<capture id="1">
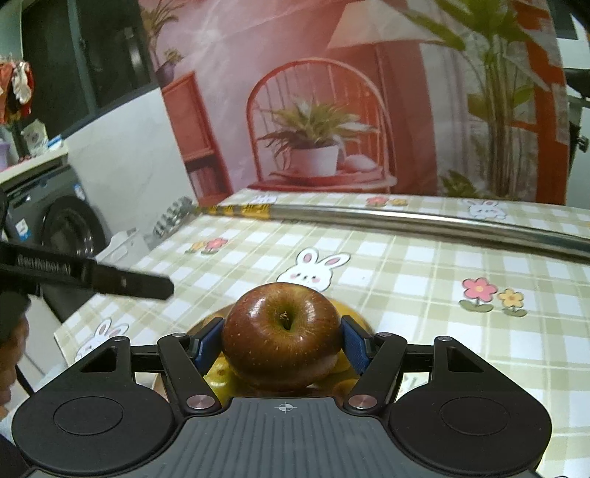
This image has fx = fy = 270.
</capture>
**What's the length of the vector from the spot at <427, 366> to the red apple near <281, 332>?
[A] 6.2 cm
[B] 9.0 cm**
A

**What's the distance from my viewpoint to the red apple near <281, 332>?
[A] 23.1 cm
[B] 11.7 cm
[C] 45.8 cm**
B

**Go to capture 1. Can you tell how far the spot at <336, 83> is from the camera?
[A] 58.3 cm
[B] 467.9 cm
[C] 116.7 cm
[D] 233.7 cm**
A

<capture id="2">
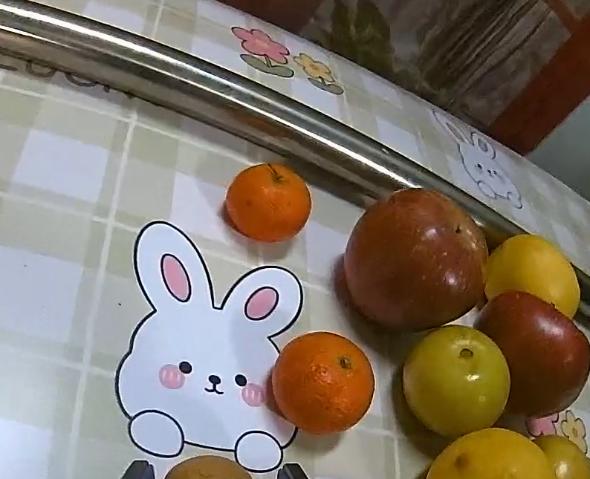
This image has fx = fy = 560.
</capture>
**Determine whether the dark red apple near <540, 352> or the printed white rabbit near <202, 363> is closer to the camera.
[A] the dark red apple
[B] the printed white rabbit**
B

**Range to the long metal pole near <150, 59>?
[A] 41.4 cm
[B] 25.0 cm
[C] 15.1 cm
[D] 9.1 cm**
B

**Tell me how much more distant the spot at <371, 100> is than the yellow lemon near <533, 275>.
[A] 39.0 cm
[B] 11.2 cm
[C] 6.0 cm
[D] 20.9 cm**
B

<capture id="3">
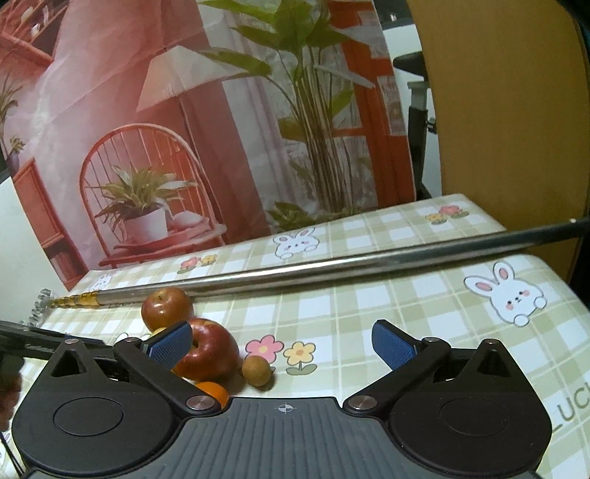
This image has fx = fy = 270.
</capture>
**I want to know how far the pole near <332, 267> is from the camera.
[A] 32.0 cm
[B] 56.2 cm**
A

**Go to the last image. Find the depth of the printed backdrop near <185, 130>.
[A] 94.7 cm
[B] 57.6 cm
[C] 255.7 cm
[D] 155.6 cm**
B

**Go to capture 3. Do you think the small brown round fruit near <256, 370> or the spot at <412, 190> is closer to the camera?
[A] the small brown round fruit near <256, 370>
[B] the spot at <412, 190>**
A

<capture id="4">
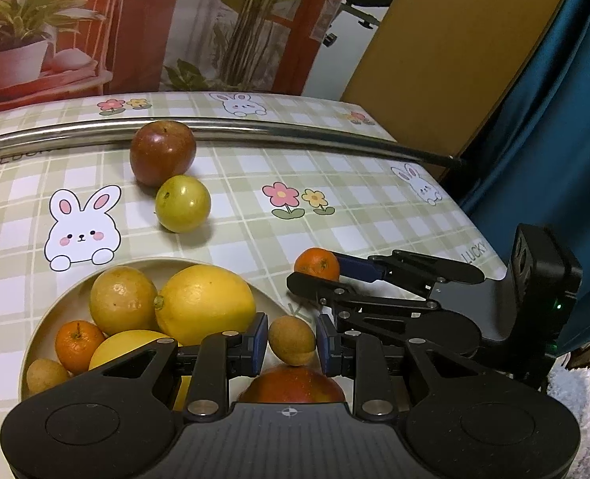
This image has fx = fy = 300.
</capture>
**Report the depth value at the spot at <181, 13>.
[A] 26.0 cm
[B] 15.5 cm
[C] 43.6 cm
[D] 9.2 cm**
C

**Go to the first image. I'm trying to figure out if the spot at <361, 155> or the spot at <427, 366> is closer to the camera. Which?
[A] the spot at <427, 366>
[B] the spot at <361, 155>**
A

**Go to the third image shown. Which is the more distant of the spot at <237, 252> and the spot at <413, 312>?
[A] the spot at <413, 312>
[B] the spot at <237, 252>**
B

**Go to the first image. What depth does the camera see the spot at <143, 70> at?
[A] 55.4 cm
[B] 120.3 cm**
B

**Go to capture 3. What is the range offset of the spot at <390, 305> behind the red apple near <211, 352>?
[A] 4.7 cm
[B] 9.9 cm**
A

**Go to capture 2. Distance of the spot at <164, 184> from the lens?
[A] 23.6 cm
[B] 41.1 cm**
A

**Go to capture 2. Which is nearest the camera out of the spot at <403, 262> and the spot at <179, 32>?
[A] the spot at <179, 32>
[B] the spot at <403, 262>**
B

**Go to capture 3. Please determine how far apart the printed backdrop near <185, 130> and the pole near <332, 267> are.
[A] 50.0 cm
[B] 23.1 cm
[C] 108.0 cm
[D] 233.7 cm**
A

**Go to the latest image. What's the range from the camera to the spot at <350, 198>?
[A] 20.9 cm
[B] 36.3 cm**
B

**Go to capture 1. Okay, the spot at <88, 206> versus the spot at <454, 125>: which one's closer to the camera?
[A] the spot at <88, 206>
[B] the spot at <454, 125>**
B

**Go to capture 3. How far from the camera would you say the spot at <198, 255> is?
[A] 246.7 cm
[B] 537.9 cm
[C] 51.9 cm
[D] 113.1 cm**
C

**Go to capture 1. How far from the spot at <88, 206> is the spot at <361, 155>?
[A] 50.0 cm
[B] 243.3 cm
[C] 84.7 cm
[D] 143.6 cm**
D

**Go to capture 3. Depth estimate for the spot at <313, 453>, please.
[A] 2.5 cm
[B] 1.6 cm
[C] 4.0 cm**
C

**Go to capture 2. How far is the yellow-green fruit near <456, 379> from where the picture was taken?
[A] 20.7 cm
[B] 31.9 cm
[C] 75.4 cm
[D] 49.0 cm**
A

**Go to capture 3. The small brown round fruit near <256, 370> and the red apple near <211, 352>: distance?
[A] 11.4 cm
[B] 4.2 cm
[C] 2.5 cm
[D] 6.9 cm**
B

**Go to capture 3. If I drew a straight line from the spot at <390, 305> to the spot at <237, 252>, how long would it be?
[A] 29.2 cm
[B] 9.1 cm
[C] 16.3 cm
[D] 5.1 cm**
A

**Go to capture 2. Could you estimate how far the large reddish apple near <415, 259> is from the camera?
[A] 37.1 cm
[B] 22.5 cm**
B

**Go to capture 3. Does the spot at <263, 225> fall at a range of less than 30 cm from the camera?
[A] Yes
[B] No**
B

